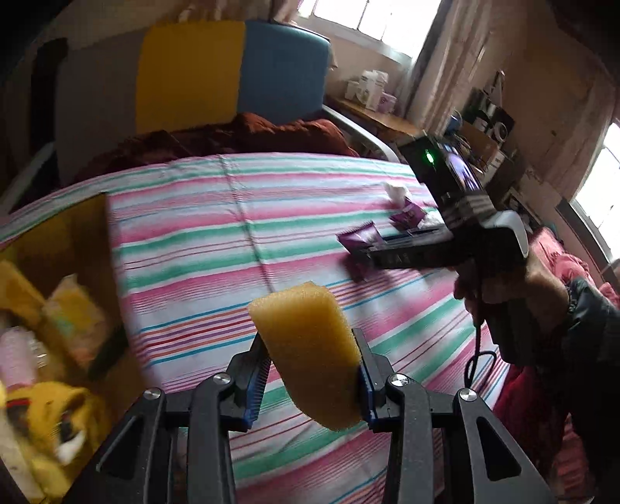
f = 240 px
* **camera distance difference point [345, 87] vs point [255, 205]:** 76.0 centimetres
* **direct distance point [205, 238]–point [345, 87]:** 135.5 centimetres
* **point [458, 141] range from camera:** 131.1 centimetres
